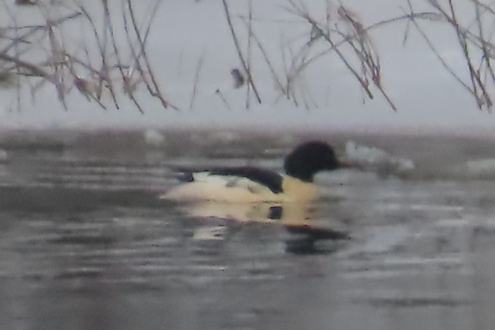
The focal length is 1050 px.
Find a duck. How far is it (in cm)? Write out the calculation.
Position in the image: (261, 179)
Opposite edges: (161, 198), (345, 165)
Size in pixels = √((345 - 161)² + (198 - 165)²) = 187 px
Actual size ≈ 54.5 cm
Distance from the camera = focal length · actual size / size in pixels = 1050 · 54.5 / 187 = 306.0 cm
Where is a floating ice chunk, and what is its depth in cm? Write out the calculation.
Position in the image: (377, 159)
Opposite edges: (345, 150), (411, 170)
Size in pixels = √((411 - 345)² + (170 - 150)²) = 69 px
Actual size ≈ 20.6 cm
Distance from the camera = focal length · actual size / size in pixels = 1050 · 20.6 / 69 = 313.5 cm
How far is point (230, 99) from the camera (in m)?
3.13
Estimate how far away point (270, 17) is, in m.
3.18
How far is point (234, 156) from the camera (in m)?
3.08
